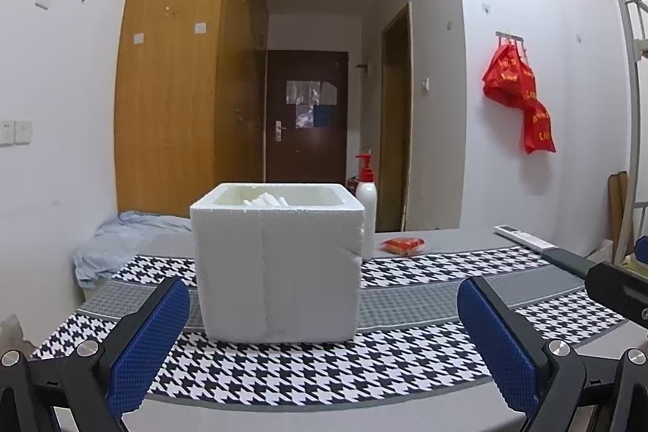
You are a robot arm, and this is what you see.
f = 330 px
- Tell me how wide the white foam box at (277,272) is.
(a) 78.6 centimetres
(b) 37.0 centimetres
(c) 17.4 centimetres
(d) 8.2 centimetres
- c
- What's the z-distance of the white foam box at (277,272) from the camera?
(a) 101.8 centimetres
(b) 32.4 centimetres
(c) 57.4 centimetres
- b
